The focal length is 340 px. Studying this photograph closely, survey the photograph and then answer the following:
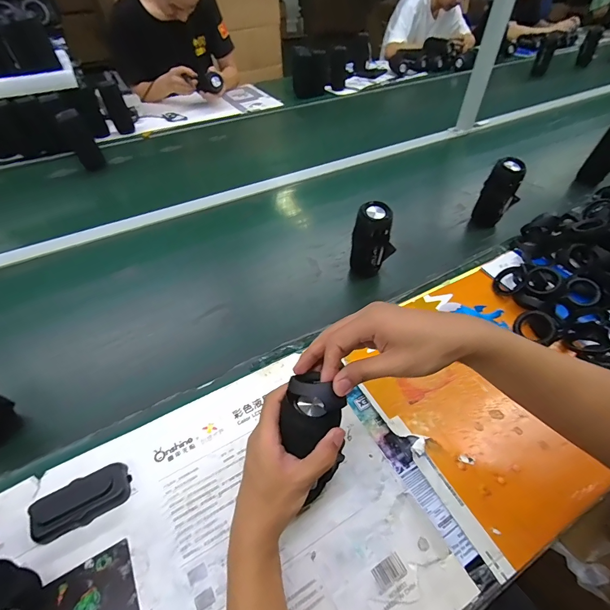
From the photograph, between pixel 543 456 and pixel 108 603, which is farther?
pixel 543 456

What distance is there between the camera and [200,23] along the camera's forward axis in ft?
4.73

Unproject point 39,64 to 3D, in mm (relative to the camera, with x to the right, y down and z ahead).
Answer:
(-813, -736, 1040)

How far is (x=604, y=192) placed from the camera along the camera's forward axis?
0.83 metres

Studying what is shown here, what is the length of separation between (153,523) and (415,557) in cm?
31.0

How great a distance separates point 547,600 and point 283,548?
2.540 feet

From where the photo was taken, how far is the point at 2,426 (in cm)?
48.1

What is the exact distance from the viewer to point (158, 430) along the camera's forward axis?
1.610ft

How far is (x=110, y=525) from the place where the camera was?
0.41 metres

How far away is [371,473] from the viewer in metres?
0.45

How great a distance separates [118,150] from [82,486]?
1.10 metres

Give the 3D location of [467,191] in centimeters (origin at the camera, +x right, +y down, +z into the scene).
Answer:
(44.5, -31.1, 93.1)

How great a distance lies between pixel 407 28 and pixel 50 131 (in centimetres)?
196.6

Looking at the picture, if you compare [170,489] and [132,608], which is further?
[170,489]

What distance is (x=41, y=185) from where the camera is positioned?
106.5cm

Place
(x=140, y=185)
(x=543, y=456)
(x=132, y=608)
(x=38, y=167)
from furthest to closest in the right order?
(x=140, y=185), (x=38, y=167), (x=543, y=456), (x=132, y=608)

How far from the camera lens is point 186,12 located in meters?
1.24

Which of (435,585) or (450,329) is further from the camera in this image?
(435,585)

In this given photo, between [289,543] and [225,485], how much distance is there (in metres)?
0.10

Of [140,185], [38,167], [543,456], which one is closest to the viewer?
[543,456]

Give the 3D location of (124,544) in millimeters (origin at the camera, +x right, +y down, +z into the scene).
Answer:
(-211, 281, 398)

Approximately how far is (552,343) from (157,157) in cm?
134.4

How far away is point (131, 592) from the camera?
370 millimetres
